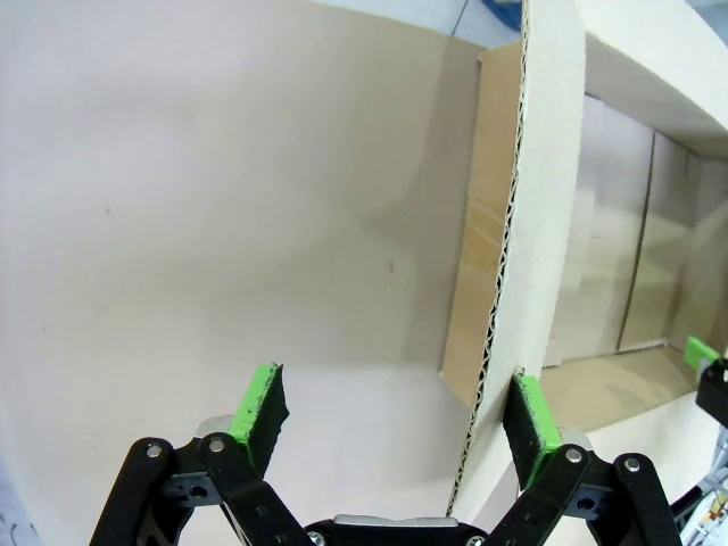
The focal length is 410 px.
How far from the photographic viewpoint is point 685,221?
1.253 feet

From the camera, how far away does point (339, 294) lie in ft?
0.93

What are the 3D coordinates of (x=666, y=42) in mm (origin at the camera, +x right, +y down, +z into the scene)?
(210, -165, 197)

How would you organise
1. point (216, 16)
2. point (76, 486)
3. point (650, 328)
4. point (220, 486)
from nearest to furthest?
point (220, 486)
point (216, 16)
point (76, 486)
point (650, 328)

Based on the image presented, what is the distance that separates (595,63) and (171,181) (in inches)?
11.06

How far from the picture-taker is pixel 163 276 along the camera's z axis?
0.798 ft

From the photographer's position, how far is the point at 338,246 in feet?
0.90

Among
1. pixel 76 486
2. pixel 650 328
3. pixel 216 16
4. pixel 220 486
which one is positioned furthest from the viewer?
pixel 650 328

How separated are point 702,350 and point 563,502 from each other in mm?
261

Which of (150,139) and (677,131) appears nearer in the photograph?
(150,139)

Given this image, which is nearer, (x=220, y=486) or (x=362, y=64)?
(x=220, y=486)

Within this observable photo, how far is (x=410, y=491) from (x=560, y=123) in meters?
0.34

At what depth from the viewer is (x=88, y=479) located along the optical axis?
0.26m

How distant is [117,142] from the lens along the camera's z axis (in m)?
0.21

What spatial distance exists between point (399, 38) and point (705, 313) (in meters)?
0.46

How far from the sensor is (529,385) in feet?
0.45

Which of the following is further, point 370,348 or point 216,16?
point 370,348

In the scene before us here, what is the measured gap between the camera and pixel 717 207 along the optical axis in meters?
0.36

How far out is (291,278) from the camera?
0.884ft

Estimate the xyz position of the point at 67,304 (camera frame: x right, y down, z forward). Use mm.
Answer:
(-198, 17, 226)

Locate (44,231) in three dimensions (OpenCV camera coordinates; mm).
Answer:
(-207, -31, 210)

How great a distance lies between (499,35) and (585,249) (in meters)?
0.19

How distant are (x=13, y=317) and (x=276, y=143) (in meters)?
0.22
